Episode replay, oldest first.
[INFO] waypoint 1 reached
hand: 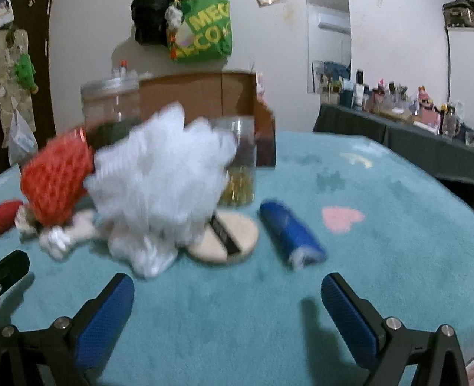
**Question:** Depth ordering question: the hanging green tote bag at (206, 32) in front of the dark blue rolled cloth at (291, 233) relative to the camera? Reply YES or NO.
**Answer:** NO.

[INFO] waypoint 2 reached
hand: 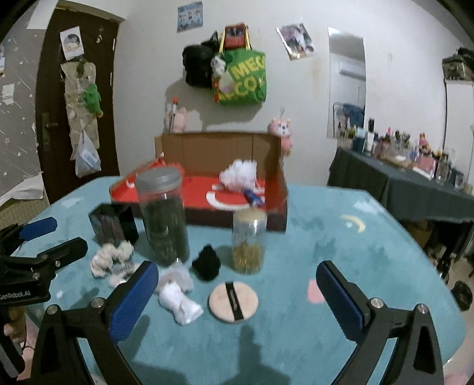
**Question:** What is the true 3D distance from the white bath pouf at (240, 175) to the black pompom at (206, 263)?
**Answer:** 26.4 cm.

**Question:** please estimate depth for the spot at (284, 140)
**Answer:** 120.4 cm.

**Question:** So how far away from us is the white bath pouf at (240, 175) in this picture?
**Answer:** 44.8 cm.

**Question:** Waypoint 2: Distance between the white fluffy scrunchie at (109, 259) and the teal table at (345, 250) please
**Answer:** 36.2 cm.

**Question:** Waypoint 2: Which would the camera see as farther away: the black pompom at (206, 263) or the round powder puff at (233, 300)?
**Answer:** The black pompom.

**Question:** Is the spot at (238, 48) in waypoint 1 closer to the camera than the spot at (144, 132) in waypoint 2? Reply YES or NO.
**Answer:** YES.

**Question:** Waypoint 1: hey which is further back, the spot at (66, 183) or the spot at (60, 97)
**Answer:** The spot at (60, 97).

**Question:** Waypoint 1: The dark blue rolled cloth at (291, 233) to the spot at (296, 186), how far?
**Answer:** 11.2 cm.

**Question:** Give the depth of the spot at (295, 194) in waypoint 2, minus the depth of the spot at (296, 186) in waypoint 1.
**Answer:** 22.3 cm.

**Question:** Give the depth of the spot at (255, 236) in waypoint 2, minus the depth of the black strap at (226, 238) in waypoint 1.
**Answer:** 6.3 cm.

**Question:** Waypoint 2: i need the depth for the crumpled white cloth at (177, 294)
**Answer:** 17.8 cm.

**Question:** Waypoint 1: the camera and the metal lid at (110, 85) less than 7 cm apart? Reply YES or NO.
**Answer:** NO.

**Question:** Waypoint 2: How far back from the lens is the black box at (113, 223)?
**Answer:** 24.2 cm.

